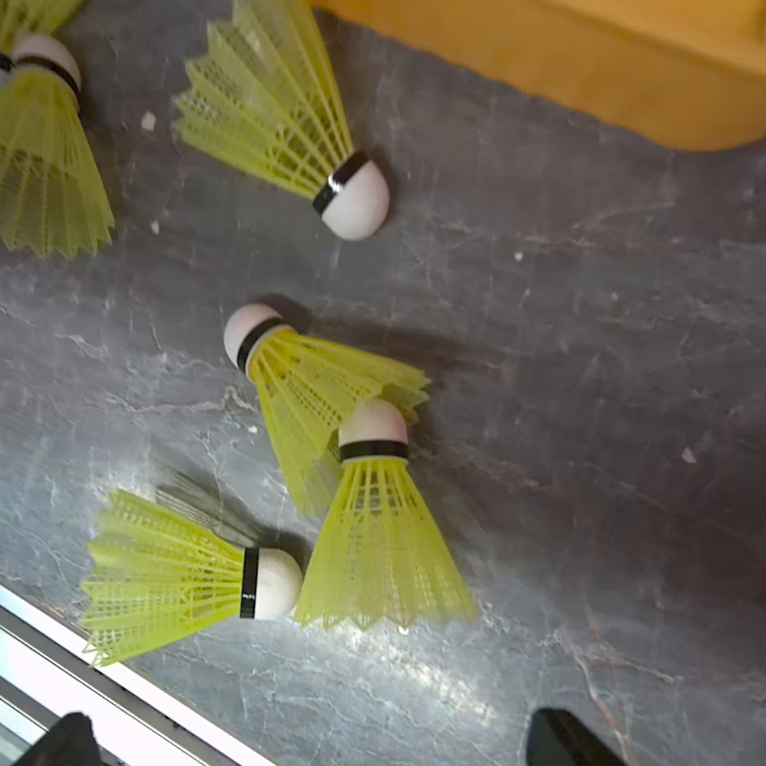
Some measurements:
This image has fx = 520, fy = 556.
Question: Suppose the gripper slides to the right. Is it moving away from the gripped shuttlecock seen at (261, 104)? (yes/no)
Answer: yes

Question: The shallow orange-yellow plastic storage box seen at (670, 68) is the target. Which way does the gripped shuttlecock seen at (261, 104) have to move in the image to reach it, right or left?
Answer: right

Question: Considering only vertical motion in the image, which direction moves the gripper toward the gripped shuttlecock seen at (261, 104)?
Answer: up

